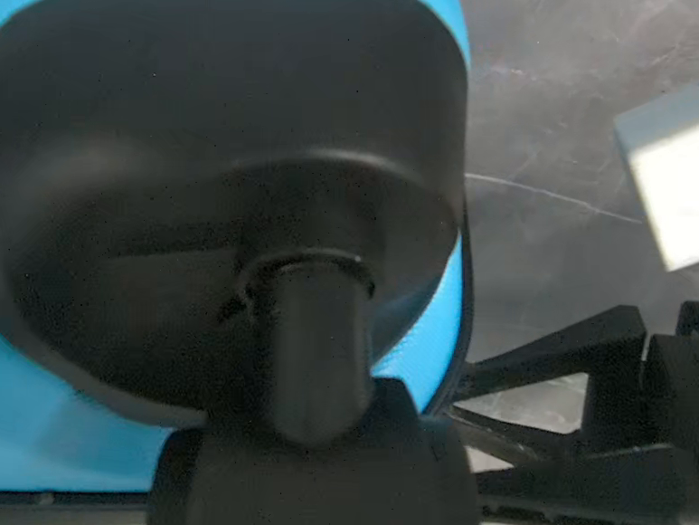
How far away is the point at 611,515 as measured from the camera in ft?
0.492

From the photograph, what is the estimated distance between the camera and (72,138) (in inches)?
3.01

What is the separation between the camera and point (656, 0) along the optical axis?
0.383 m

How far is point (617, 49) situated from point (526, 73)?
0.057 m

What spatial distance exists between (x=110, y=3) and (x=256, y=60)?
0.078 feet

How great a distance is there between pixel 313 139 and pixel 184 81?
0.062 feet

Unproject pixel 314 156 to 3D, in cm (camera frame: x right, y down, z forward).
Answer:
(-0.5, -1.2, 7.4)

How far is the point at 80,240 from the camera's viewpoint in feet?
0.263

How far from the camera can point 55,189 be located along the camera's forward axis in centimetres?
7.7

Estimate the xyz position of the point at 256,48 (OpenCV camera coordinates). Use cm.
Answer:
(-1.3, -2.6, 8.0)

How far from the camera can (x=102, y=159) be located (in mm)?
76

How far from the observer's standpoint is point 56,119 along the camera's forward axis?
0.077 meters

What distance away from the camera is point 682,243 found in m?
0.147

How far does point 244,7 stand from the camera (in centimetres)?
8.3

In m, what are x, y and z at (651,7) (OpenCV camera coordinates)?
(0.185, -0.147, 0.381)
